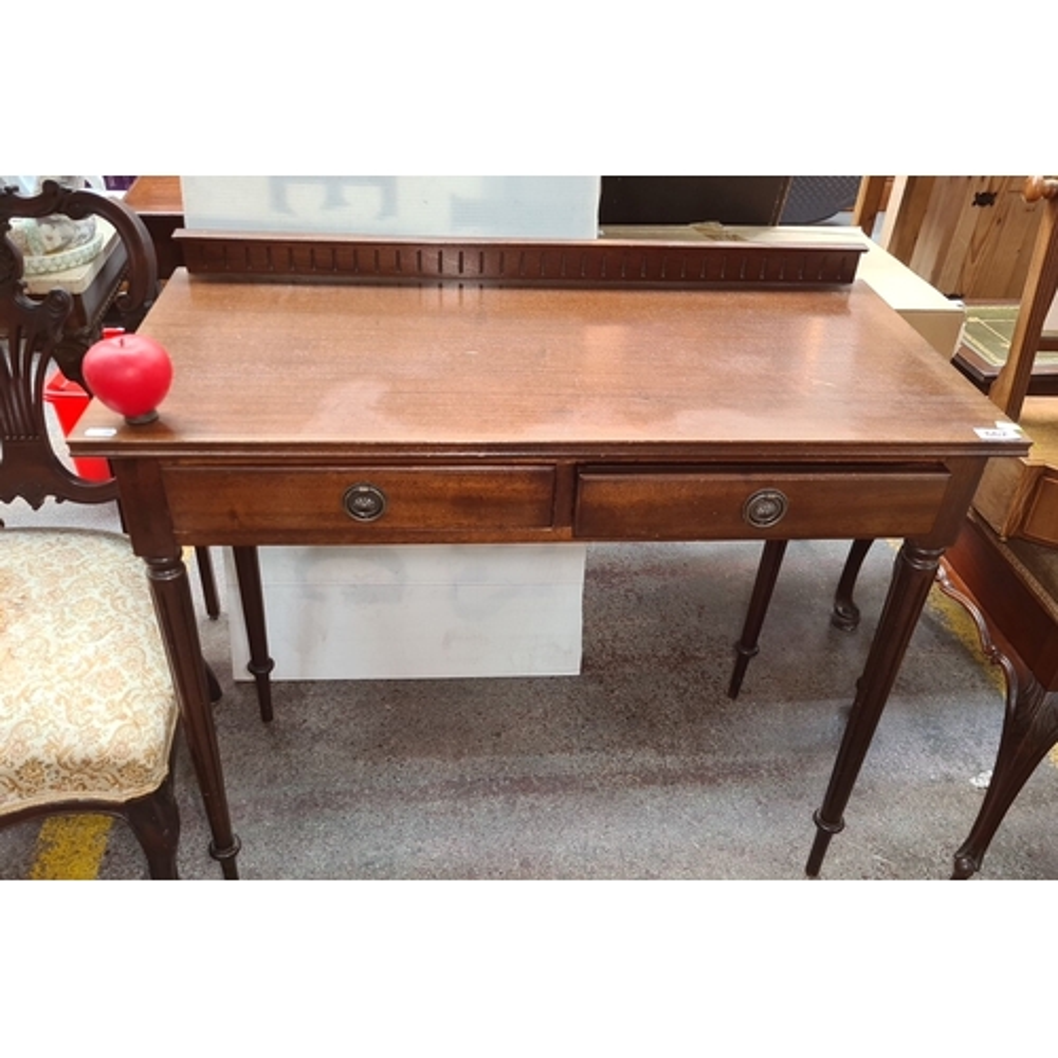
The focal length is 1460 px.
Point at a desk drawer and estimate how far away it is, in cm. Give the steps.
Location: (356, 500)
Edges: (170, 504), (551, 500)
Span in pixels = sqrt((551 - 170)^2 + (504 - 500)^2) = 381 px
True span: about 41.3 cm
Distance = focal length * true span / span in pixels = 1460 * 41.3 / 381 = 158.3 cm
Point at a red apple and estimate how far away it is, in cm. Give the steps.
Location: (130, 375)
Edges: (94, 345), (159, 403)
Span in pixels = sqrt((159 - 94)^2 + (403 - 345)^2) = 87 px
True span: about 8.8 cm
Distance = focal length * true span / span in pixels = 1460 * 8.8 / 87 = 147.7 cm
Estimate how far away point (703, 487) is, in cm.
160.9
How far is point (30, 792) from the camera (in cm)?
168.5
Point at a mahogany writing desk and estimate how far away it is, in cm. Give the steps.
Location: (544, 439)
Edges: (70, 439), (1027, 447)
Span in pixels = sqrt((1027 - 70)^2 + (447 - 439)^2) = 957 px
True span: about 106.3 cm
Distance = focal length * true span / span in pixels = 1460 * 106.3 / 957 = 162.2 cm
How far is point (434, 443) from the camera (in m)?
1.540
